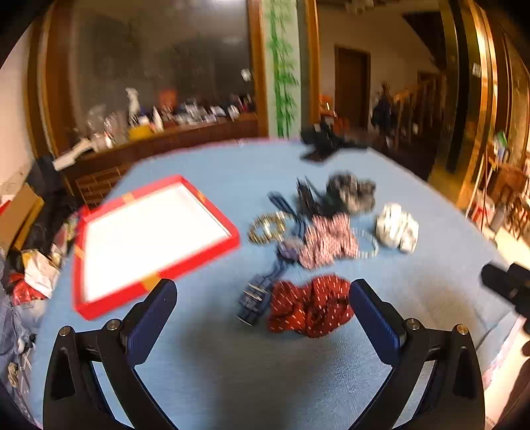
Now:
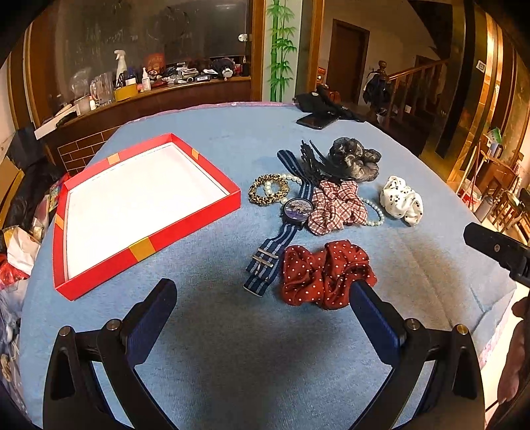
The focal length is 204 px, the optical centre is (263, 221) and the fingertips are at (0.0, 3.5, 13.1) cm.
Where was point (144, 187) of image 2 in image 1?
[155, 226]
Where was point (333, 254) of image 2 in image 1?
[317, 288]
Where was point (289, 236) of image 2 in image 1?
[282, 272]
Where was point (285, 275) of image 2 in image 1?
[273, 307]
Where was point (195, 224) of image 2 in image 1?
[198, 261]
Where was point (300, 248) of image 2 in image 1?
[287, 282]
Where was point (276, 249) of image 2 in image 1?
[265, 284]
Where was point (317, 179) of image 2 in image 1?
[311, 216]
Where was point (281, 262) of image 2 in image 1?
[271, 296]
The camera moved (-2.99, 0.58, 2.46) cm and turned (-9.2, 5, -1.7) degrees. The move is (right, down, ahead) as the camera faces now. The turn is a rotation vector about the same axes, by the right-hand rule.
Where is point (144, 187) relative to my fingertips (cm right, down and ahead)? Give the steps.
Same point in image 1: (155, 226)
Lens distortion: too large to triangulate
Depth ≈ 28.1 cm
Right of the camera ≈ -18.8 cm
Down from the camera ≈ -5.4 cm
From the fingertips = (right, down, depth) − fingertips = (-18.8, -5.4, 28.1) − (0.0, 3.5, 13.1) = (-18.8, -8.9, 15.0) cm
Between the fingers? no
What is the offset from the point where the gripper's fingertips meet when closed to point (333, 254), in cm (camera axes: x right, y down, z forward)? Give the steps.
Same point in image 1: (317, 288)
Lens distortion: small
Corrected for the turn = (317, 288) rotated by (9.2, -5, 1.7) degrees = (295, 254)
Parallax in x = 295 − 333 = -38 px
Pixels from centre = 295 − 263 = 32 px
Depth = (focal length × move right − pixels from centre × move ahead) ÷ parallax = (204 × (-2.99) − 32 × 2.46) ÷ (-38) = (-609.96 − 78.72) ÷ (-38) = -688.68 ÷ (-38) = 18.1 cm
Right of the camera ≈ 6.6 cm
Down from the camera ≈ 3.1 cm
From the fingertips = (right, down, depth) − fingertips = (6.6, 3.1, 18.1) − (0.0, 3.5, 13.1) = (6.6, -0.4, 5.0) cm
Between the fingers? no
